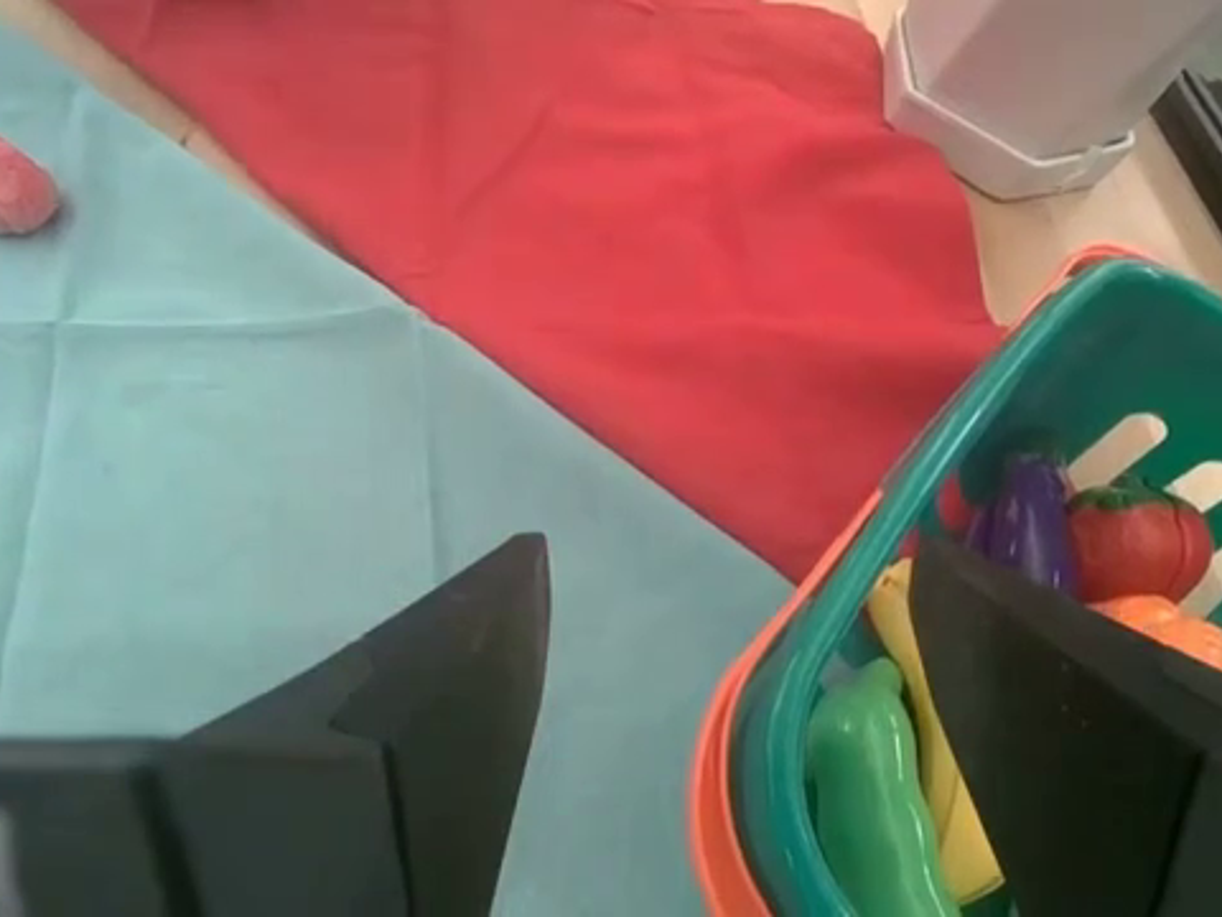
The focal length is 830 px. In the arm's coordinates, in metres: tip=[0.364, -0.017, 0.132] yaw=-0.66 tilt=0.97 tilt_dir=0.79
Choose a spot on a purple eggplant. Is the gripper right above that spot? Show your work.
Purple eggplant: pixel (1029, 538)
Where the gripper would land: (598, 805)
Gap right in the image ≈ 0.128 m
Gap up in the image ≈ 0.077 m
Image right, in the arm's axes = (cos(yaw), sin(yaw)) = (cos(-0.66), sin(-0.66)) = (0.790, -0.613)
Image up, in the arm's axes = (-sin(yaw), cos(yaw)) = (0.613, 0.790)
Move = gap right × image right + gap up × image up = 0.128 × (0.790, -0.613) + 0.077 × (0.613, 0.790) = (0.148, -0.018) m
Target = tip + move = (0.364, -0.017) + (0.148, -0.018) = (0.512, -0.035) m
Length of the move = √(0.148² + (-0.018)²) = 0.149 m
Lined up (within 0.02 m)? 0.149 ≥ 0.02, so no
